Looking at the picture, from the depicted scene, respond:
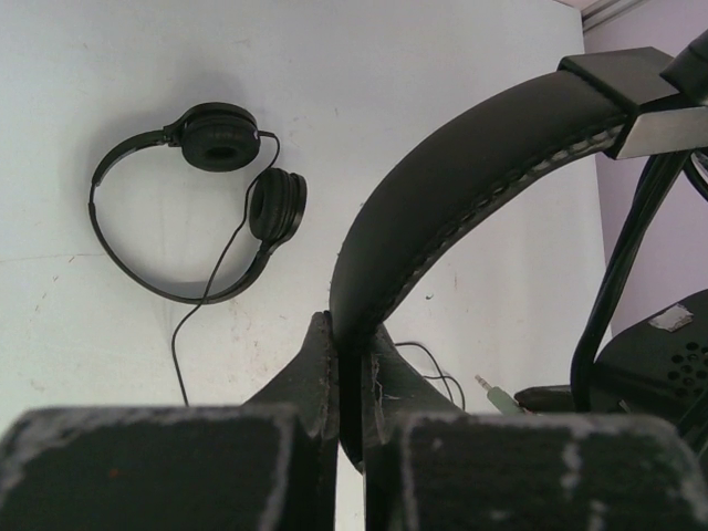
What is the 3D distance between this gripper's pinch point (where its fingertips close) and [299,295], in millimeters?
350

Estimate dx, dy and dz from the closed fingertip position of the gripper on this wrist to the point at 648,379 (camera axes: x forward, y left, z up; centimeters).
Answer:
(3.0, -11.3, -2.6)

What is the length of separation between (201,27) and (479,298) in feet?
1.460

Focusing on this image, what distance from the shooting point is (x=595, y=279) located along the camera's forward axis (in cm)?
74.7

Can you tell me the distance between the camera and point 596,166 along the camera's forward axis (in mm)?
790

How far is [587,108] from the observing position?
88 mm

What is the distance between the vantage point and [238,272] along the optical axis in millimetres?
465

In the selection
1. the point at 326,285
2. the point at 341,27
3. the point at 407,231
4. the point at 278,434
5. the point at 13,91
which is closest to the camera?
the point at 278,434

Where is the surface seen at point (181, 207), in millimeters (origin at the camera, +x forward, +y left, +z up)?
(443, 159, 54)

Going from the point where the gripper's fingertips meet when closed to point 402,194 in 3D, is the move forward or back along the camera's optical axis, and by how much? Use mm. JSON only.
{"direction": "back", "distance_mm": 48}

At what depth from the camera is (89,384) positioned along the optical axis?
396 mm

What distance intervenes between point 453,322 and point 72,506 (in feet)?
1.919

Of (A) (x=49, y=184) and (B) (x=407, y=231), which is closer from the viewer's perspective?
(B) (x=407, y=231)

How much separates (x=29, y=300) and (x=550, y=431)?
0.442 m

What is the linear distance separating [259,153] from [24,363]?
0.901ft

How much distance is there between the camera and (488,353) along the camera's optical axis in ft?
2.037

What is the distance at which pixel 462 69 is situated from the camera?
25.04 inches

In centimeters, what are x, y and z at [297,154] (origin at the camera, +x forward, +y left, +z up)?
(50.6, 6.0, 11.8)

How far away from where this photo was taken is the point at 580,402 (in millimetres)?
196

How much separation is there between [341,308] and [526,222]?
0.624 m

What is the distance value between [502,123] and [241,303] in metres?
0.401

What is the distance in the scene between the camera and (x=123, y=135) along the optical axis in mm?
424

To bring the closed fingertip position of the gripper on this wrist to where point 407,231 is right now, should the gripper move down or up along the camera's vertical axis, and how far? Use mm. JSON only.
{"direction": "up", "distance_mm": 25}

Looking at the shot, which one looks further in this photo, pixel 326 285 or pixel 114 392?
pixel 326 285

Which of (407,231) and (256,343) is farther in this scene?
(256,343)

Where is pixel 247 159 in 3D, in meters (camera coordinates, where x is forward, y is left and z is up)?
(0.442, 0.099, 0.098)

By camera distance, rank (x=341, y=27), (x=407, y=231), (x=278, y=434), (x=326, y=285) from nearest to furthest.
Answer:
1. (x=278, y=434)
2. (x=407, y=231)
3. (x=326, y=285)
4. (x=341, y=27)
